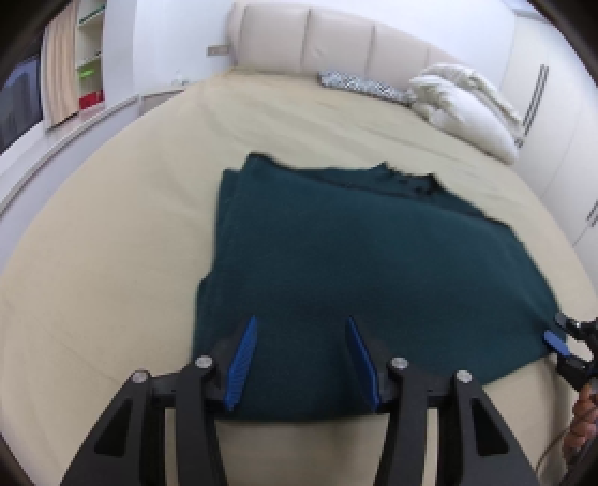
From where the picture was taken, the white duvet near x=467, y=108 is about 68.3 centimeters away.
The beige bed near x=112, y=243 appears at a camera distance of 17.4 centimeters.
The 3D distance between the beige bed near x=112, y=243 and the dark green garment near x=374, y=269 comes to 24.4 centimeters.
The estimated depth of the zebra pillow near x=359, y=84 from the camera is 107.5 centimeters.
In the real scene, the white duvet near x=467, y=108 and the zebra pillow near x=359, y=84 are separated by 67.7 centimeters, point to point.
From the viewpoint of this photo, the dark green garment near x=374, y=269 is 16.9 centimeters away.
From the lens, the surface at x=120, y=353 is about 11.5 centimeters away.
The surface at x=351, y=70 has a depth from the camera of 117.1 centimeters.
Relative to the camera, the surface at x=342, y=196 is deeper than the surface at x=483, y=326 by 7.9 centimeters.
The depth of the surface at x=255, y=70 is 119.0 centimeters.
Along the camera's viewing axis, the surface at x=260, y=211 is 19.5 centimeters out.
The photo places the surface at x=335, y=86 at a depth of 106.9 centimeters.
